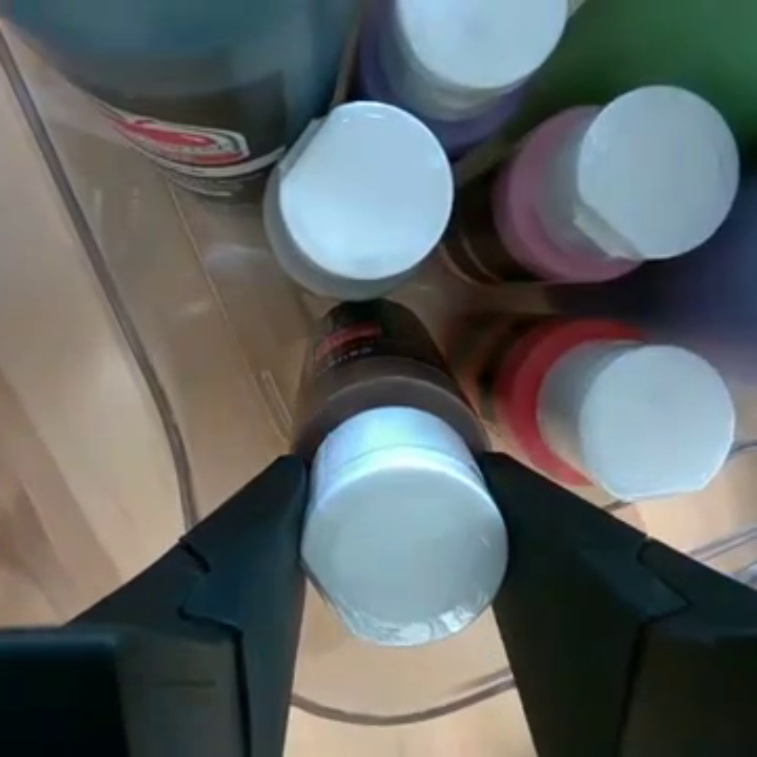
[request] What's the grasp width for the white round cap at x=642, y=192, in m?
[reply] 0.028 meters
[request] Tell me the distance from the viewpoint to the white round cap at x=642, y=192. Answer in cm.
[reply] 11.0 centimeters
